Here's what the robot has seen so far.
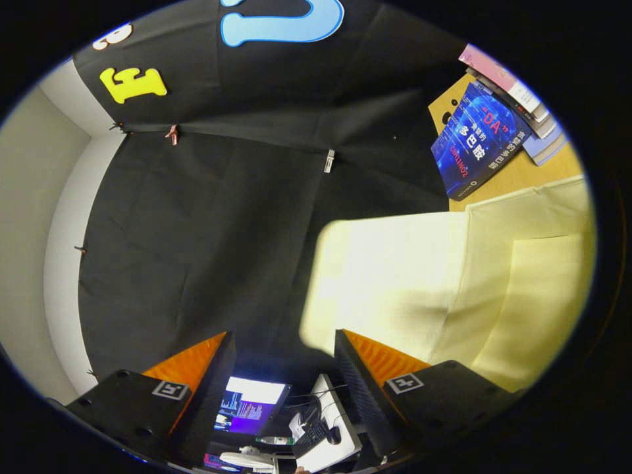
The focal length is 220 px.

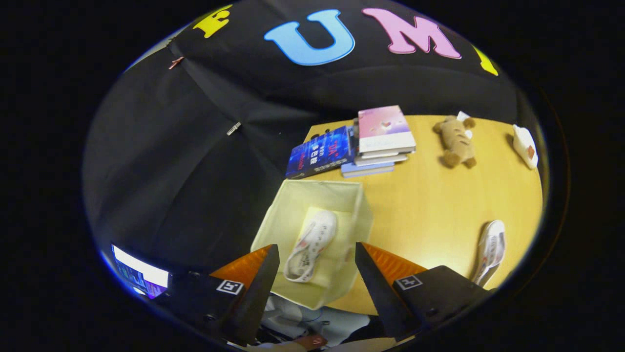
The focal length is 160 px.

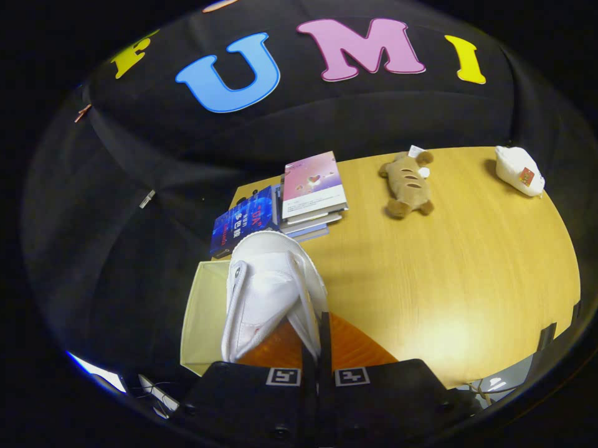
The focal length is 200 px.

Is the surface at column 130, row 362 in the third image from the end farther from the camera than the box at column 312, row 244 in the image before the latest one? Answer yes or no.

yes

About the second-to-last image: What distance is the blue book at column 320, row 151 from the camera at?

about 54 cm

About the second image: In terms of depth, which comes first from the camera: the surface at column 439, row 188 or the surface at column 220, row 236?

the surface at column 439, row 188

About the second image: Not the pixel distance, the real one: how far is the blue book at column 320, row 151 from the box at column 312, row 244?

about 35 cm

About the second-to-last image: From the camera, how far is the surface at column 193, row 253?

about 52 cm

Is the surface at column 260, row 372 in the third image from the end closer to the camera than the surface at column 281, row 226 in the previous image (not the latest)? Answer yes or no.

no

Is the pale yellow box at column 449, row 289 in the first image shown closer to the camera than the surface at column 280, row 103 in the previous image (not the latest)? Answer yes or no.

yes

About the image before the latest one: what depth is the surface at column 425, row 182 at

about 38 cm

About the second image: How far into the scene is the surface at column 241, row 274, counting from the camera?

about 8 cm

